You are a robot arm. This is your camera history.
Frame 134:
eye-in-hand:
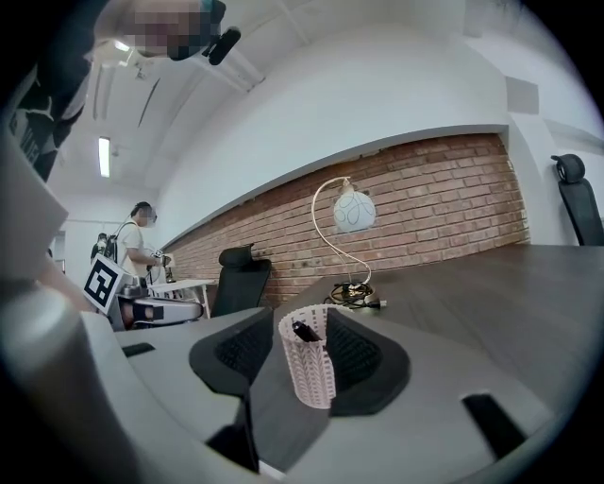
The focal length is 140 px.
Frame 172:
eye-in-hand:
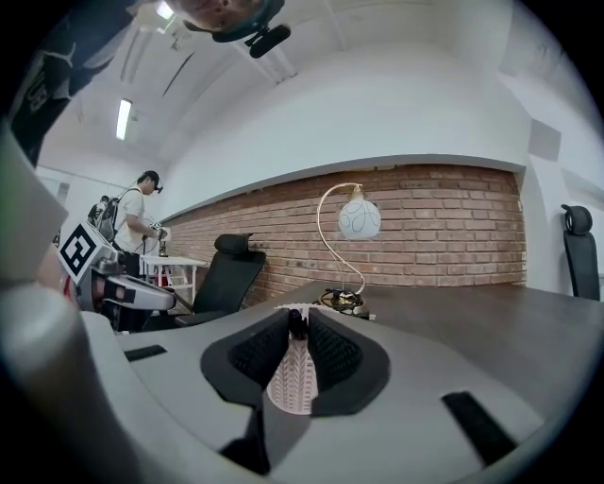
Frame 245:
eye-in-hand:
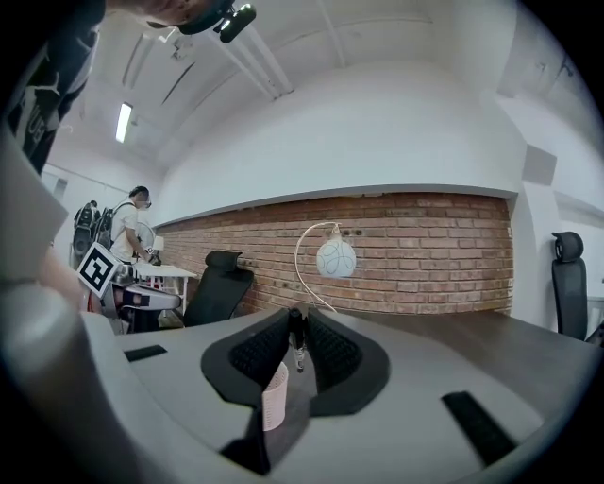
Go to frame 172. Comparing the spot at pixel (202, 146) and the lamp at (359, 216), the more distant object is the spot at pixel (202, 146).
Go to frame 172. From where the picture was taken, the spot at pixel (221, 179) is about 50.3 in away.
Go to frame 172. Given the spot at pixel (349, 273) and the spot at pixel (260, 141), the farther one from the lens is the spot at pixel (260, 141).
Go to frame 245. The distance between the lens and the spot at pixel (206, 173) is 59.6 in.
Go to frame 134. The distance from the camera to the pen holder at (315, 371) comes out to 4.4 in.
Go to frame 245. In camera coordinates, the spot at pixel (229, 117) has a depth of 65.0 in.
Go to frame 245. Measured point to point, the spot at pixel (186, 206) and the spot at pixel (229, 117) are 58.8 in apart.
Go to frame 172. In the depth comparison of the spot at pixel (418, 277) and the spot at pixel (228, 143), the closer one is the spot at pixel (418, 277).
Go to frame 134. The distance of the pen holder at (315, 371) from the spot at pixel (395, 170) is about 36.6 in.
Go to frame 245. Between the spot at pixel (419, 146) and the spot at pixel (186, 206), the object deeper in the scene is the spot at pixel (186, 206).
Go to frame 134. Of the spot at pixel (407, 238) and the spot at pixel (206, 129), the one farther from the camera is the spot at pixel (206, 129).
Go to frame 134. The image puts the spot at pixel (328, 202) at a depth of 34.0 in.
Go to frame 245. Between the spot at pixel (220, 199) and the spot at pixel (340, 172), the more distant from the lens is the spot at pixel (220, 199).
